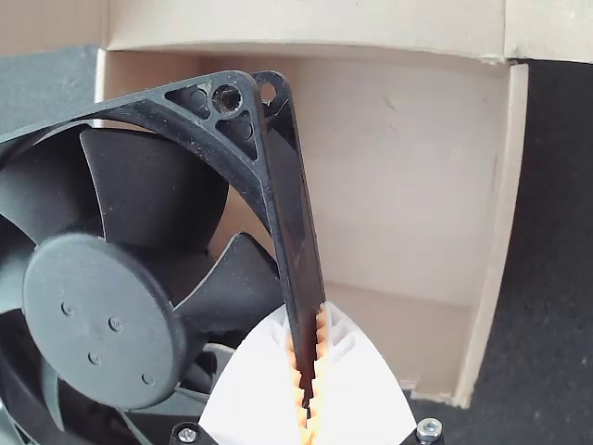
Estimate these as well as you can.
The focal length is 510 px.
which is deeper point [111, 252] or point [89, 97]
point [89, 97]
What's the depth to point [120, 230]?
137 mm
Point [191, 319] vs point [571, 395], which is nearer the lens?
point [191, 319]
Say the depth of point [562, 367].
243 mm
